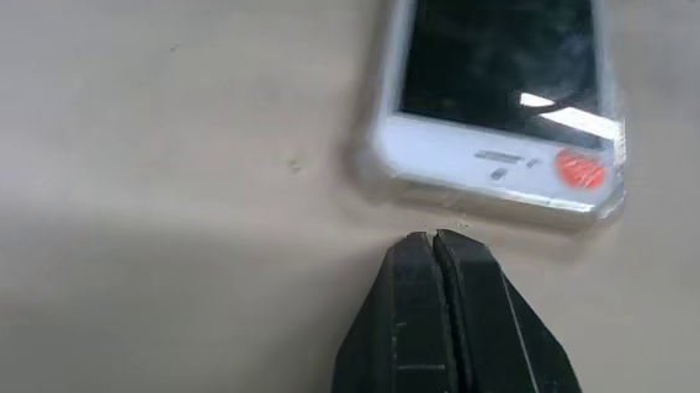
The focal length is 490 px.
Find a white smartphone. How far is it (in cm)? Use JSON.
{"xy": [498, 110], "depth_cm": 11.6}
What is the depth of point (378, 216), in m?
0.106
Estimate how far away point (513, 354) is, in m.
0.062
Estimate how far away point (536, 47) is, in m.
0.126
